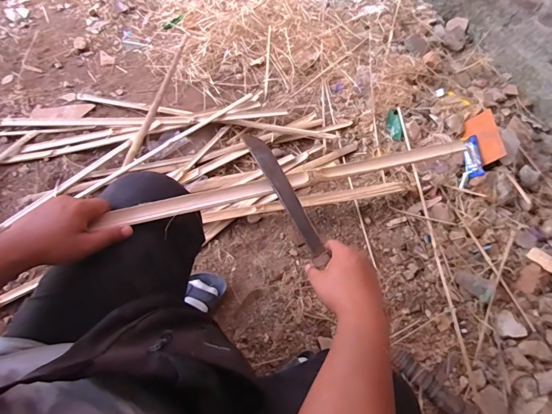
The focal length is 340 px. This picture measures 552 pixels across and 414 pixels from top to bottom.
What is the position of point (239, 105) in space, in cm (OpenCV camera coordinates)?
(-11.9, -33.4, 113.1)

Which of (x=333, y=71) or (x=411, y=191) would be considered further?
(x=333, y=71)

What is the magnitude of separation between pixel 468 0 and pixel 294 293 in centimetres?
143.2

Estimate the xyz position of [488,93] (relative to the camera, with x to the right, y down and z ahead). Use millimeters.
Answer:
(802, -427, 1301)

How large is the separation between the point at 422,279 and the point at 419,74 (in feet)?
2.538

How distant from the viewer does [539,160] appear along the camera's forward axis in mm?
1191

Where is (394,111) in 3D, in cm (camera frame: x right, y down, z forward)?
(40.9, -33.1, 118.8)

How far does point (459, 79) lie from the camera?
135.5 centimetres

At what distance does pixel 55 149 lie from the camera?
1021mm

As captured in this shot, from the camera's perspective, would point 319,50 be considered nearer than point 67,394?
No

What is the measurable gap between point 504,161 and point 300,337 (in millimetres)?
843

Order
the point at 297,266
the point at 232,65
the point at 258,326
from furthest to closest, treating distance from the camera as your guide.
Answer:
the point at 232,65, the point at 297,266, the point at 258,326

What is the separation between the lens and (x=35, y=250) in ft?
1.374

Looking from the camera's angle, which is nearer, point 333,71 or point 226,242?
point 226,242

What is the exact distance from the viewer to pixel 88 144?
1041 mm

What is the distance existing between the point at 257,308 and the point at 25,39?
1.327m

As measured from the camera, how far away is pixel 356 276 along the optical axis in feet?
1.442

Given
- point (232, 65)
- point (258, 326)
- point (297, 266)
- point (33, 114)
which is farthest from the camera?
point (232, 65)

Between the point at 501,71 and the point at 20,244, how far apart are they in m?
1.662

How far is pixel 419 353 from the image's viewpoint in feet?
2.869

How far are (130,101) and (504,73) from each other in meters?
1.432

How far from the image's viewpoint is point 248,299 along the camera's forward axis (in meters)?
0.879

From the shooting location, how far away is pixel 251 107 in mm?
1149
